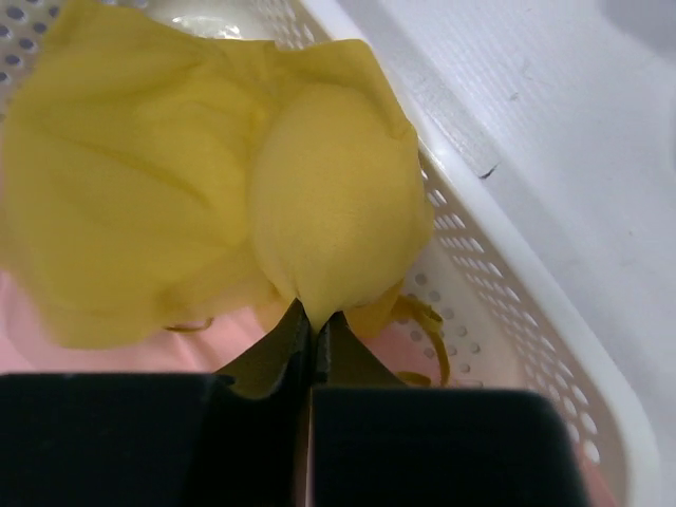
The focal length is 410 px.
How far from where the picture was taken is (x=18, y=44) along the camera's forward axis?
206mm

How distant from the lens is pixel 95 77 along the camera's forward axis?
18.0 cm

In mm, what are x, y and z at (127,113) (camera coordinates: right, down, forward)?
(-95, -65, 186)

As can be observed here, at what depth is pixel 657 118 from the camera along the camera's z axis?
7.91 inches

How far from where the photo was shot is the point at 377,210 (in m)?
0.12

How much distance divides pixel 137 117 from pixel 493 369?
218mm

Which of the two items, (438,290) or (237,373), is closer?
(237,373)

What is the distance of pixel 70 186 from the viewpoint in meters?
0.18

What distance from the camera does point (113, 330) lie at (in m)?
0.20

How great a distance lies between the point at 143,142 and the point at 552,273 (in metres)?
0.21

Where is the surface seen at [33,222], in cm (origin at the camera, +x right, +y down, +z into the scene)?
(-13.5, -1.5, 18.2)

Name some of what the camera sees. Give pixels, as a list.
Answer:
- white perforated basket (507, 317)

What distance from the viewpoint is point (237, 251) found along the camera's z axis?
18.7 centimetres

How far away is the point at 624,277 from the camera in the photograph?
212mm

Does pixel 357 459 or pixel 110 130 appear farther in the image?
pixel 110 130

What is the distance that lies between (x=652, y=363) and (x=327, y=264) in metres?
0.20

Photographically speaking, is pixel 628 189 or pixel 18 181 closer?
pixel 18 181

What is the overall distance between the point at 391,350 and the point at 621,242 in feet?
0.43
